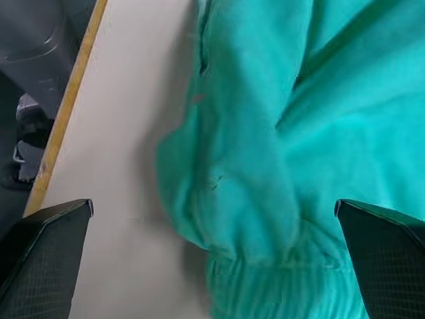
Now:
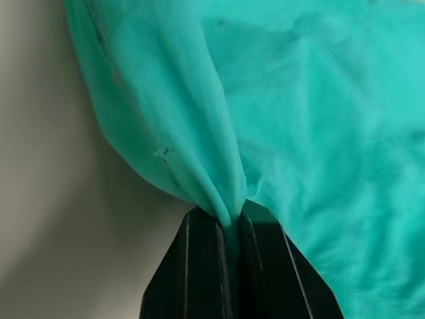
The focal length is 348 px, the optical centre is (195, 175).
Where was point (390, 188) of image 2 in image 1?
out of view
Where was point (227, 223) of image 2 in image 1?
moved
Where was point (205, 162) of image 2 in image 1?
moved
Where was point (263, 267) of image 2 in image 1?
on the gripper
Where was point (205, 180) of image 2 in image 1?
moved
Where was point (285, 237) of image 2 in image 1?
on the gripper
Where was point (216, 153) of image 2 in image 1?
moved
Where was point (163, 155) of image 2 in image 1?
moved
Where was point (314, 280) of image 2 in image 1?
on the gripper
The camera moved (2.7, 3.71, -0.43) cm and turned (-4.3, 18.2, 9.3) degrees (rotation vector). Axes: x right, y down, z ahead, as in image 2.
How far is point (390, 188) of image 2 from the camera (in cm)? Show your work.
Same point in image 1: out of view, so can't triangulate
Depth ≈ 18.7 cm
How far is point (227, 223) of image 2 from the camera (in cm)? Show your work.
Same point in image 1: it moved, so can't triangulate
Depth ≈ 7.7 cm
